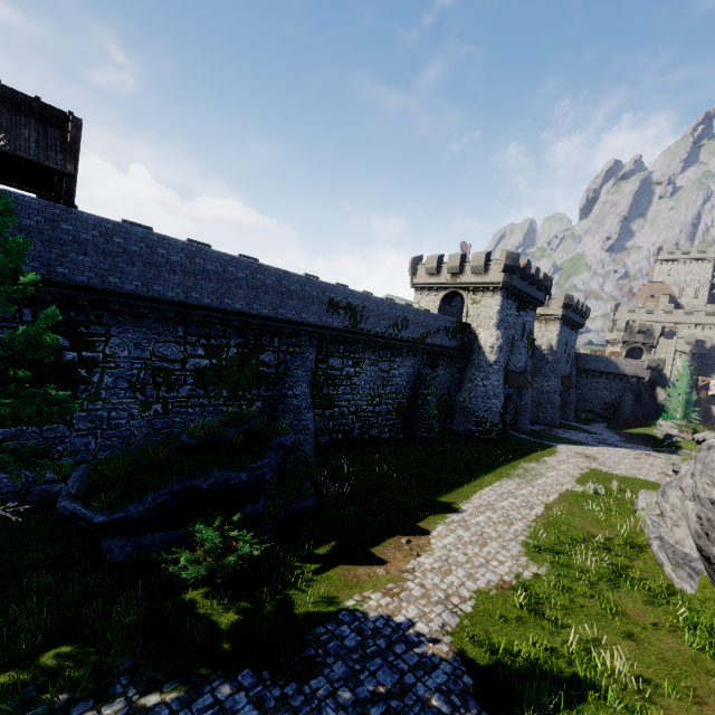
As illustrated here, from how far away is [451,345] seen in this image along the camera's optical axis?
32.4 meters

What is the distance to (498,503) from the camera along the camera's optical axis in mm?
17641

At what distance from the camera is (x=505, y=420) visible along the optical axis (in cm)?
3803

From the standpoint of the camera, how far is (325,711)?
6.70 meters

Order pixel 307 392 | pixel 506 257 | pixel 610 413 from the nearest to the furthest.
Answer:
pixel 307 392 → pixel 506 257 → pixel 610 413

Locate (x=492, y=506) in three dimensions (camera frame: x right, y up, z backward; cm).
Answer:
(645, -714, -1712)

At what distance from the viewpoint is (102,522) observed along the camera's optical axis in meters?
9.87

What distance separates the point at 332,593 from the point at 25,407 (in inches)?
337

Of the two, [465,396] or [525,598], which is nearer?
[525,598]

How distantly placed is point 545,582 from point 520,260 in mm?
28867

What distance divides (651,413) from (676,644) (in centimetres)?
6009

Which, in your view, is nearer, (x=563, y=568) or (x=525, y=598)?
(x=525, y=598)

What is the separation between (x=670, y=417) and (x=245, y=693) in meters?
60.8

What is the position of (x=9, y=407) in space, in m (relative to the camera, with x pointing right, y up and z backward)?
(-5.91, -0.84, -6.07)

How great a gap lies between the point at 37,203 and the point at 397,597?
54.3 feet

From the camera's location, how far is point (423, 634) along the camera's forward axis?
350 inches

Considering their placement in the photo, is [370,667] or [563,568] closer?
[370,667]

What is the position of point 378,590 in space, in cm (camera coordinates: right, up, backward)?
(60, -671, -1030)

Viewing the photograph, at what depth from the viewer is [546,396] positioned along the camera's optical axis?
1854 inches

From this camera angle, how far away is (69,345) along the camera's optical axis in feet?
43.1

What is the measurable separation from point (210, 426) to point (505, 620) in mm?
11471

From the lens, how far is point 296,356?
20.6 m

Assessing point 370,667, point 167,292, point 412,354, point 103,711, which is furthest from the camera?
point 412,354
